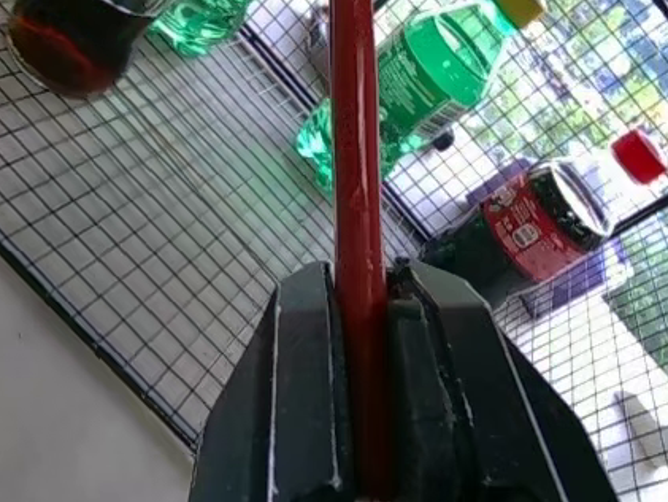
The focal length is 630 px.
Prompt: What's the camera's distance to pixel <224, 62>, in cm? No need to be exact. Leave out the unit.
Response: 39

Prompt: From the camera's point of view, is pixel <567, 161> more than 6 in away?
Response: Yes

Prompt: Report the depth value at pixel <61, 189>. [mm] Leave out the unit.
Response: 245

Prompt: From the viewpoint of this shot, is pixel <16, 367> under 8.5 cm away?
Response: No

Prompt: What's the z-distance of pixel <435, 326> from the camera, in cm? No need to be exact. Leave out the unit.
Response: 8

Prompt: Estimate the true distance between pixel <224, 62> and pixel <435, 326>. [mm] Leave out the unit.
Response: 344

